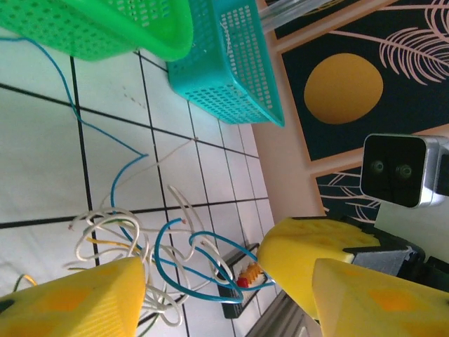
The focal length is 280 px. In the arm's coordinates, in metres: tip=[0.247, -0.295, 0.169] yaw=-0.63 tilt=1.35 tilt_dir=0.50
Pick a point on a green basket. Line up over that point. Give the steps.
Green basket: pixel (89, 29)
Where the gripper would land: left of the picture
Gap right in the picture ≈ -0.040 m (measured parallel to the ground, though from here the point appears right of the landing spot)
Gap up in the picture ≈ 0.177 m
Picture right, in the arm's axes = (cos(yaw), sin(yaw)) = (cos(-0.63), sin(-0.63)) = (0.808, -0.589)
Picture up, in the arm's axes = (-sin(yaw), cos(yaw)) = (0.589, 0.808)
Move = gap right × picture right + gap up × picture up = -0.040 × (0.808, -0.589) + 0.177 × (0.589, 0.808) = (0.072, 0.167) m
Target = tip + move = (0.247, -0.295) + (0.072, 0.167) = (0.319, -0.128) m
Distance to move = √(0.072² + 0.167²) = 0.182 m
Lined up already (within 0.02 m)? 0.182 ≥ 0.02, so no
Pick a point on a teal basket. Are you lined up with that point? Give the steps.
Teal basket: pixel (225, 75)
Where the gripper would land: left of the picture
Gap right in the picture ≈ 0.097 m
Gap up in the picture ≈ 0.261 m
Picture right, in the arm's axes = (cos(yaw), sin(yaw)) = (cos(-0.63), sin(-0.63)) = (0.808, -0.589)
Picture up, in the arm's axes = (-sin(yaw), cos(yaw)) = (0.589, 0.808)
Move = gap right × picture right + gap up × picture up = 0.097 × (0.808, -0.589) + 0.261 × (0.589, 0.808) = (0.232, 0.154) m
Target = tip + move = (0.247, -0.295) + (0.232, 0.154) = (0.479, -0.141) m
Distance to move = √(0.232² + 0.154²) = 0.278 m
Lined up (within 0.02 m)? 0.278 ≥ 0.02, so no
